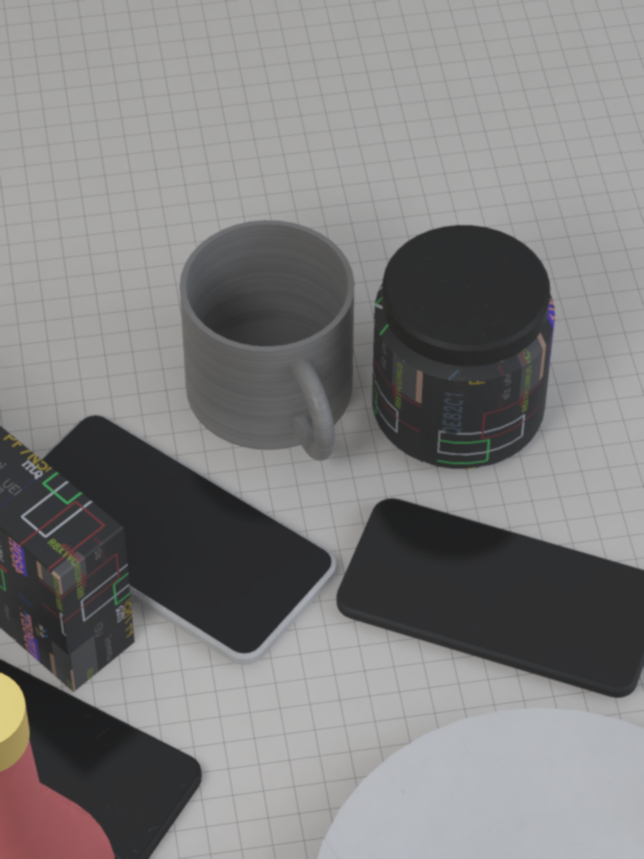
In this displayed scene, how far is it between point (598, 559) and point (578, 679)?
0.225 ft

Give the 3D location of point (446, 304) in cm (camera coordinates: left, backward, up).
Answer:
(-5.9, -123.3, 5.9)

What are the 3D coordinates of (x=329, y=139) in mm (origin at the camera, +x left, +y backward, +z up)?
(-4, -1431, 159)

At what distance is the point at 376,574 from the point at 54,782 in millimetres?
185

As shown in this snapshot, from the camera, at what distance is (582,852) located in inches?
45.43

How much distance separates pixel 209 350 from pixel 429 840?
261 mm

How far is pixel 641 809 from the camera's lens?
45.75 inches

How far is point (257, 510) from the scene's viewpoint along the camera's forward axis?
126.4cm

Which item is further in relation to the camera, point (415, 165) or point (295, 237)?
point (415, 165)

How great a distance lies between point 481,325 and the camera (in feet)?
4.018

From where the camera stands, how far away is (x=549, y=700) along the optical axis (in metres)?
1.207

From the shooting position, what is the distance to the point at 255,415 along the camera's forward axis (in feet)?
4.188

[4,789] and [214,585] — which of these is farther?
[214,585]

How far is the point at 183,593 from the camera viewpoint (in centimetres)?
123.4

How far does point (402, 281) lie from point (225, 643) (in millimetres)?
191

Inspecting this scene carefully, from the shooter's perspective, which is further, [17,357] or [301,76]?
[301,76]

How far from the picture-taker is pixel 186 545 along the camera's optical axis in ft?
4.105
